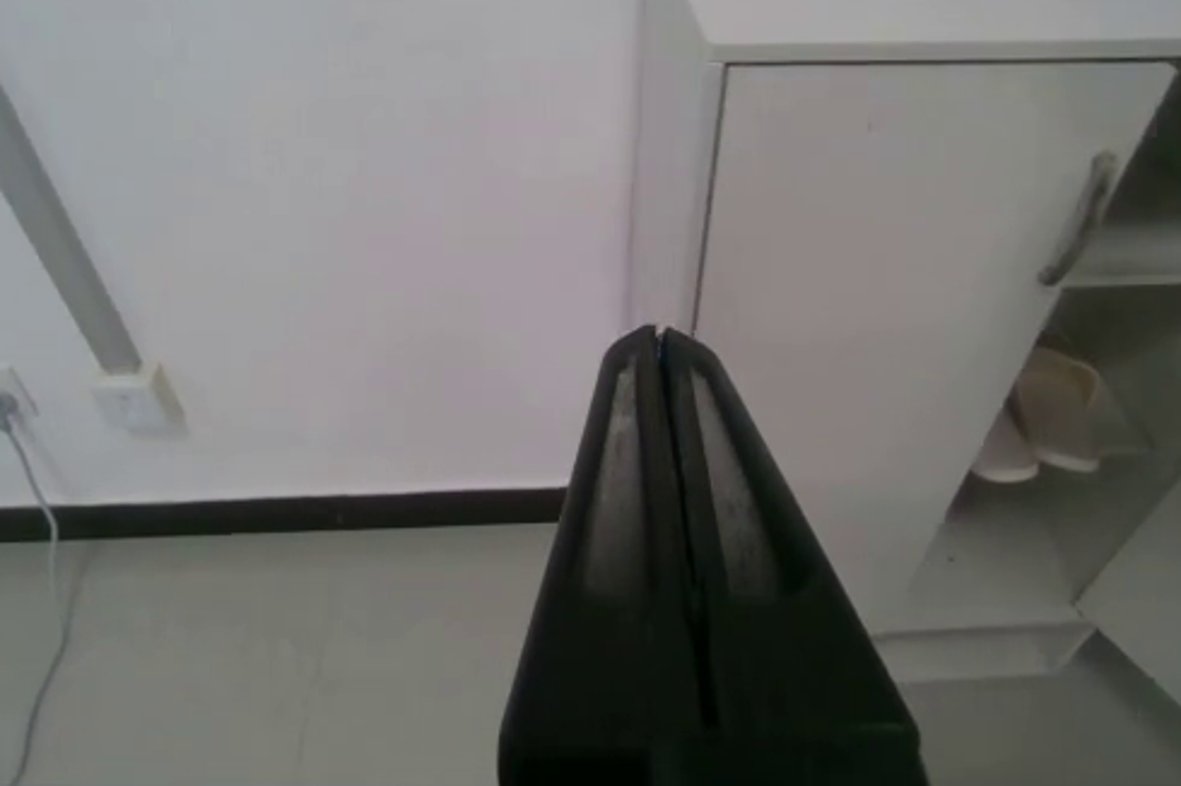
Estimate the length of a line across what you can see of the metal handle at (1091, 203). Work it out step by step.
Real span ≈ 9.9 cm
Endpoints: (1053, 285), (1114, 154)
Span in the image = √((1114 - 1053)² + (285 - 154)²) = 145 px
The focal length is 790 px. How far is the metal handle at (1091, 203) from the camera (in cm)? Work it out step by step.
Depth = focal length · real span / span in the image = 790 · 9.9 / 145 = 53.9 cm
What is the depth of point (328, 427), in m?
1.09
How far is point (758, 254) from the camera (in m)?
0.54
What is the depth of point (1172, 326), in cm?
84.2
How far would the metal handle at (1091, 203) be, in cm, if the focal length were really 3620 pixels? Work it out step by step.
Depth = focal length · real span / span in the image = 3620 · 9.9 / 145 = 247.2 cm
